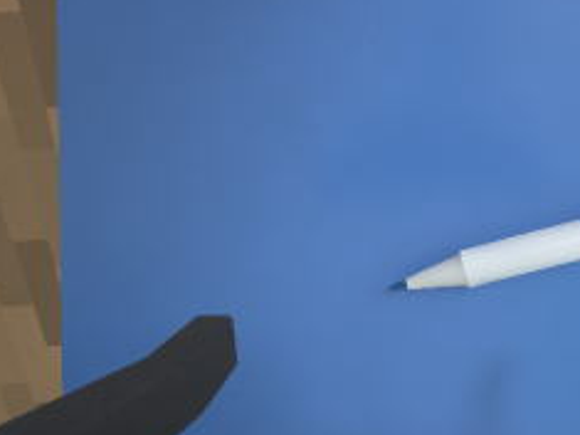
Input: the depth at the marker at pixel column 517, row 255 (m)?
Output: approx. 0.192m
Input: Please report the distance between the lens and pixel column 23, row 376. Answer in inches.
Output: approx. 10.8in
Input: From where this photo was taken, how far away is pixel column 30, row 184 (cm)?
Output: approx. 24.8cm
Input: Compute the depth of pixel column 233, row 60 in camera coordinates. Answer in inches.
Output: approx. 8.5in
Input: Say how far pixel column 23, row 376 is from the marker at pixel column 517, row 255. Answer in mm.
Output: approx. 220mm
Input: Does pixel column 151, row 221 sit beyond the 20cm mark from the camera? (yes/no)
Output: yes
